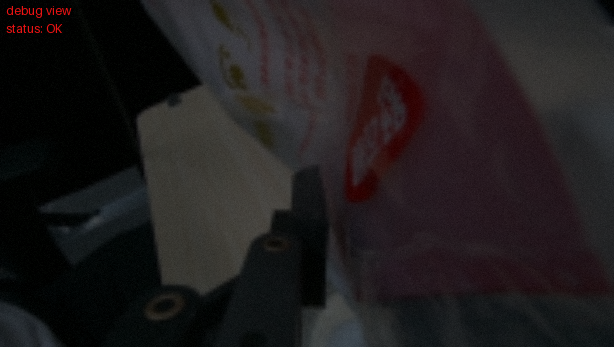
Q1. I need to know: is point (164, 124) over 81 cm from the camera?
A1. No

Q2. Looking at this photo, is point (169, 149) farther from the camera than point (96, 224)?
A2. No

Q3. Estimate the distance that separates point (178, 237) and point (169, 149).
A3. Somewhere around 16.2 cm.

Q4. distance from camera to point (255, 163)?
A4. That's 37.0 cm.

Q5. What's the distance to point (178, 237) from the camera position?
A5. 31.4 cm from the camera.

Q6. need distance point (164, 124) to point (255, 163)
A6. It's about 20.3 cm.

